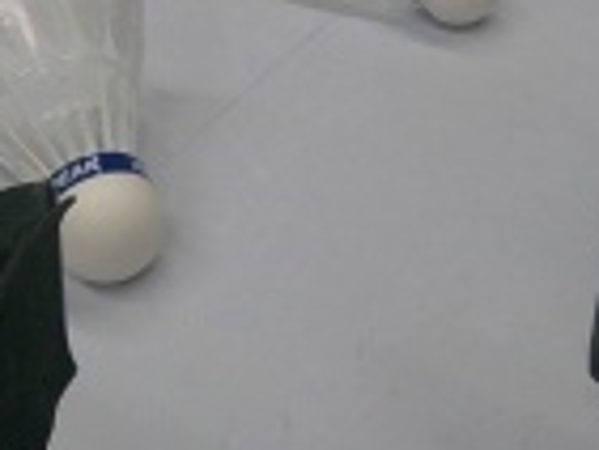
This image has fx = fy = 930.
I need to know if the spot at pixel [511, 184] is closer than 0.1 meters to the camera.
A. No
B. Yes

A. No

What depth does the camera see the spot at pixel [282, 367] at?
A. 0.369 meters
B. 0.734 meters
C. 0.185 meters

C. 0.185 meters

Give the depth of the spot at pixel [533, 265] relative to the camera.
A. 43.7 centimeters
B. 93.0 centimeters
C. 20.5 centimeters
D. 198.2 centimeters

C. 20.5 centimeters

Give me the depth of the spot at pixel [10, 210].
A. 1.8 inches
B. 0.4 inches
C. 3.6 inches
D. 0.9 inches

C. 3.6 inches

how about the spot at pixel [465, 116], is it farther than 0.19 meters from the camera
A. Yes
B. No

A. Yes

